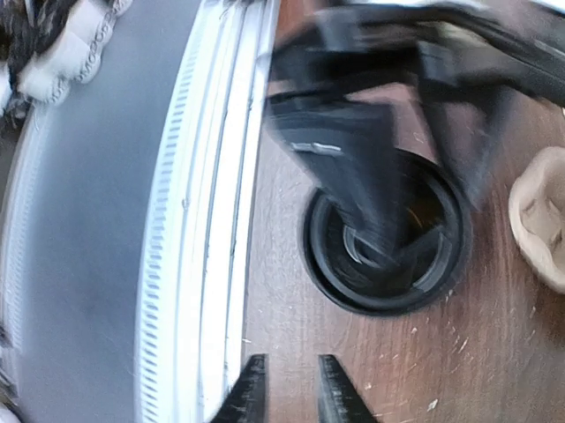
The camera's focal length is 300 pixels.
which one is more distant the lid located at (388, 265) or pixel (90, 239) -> pixel (90, 239)
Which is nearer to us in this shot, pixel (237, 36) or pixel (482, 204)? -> pixel (482, 204)
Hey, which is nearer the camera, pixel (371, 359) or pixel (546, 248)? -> pixel (546, 248)
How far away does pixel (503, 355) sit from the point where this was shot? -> ~7.7 inches
